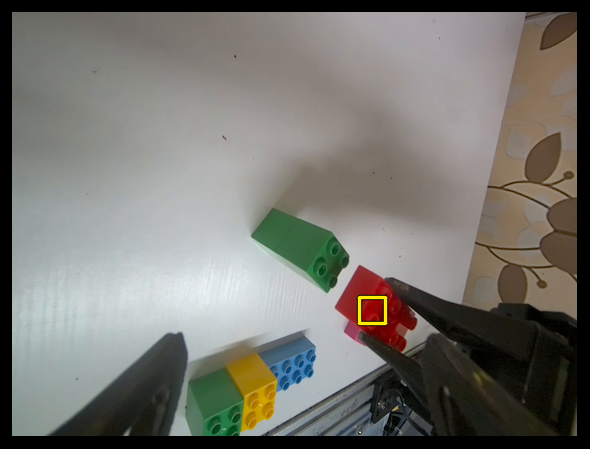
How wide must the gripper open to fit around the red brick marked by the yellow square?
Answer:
about 1.2 inches
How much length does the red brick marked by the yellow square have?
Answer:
about 2.2 inches
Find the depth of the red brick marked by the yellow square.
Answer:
about 7.1 inches
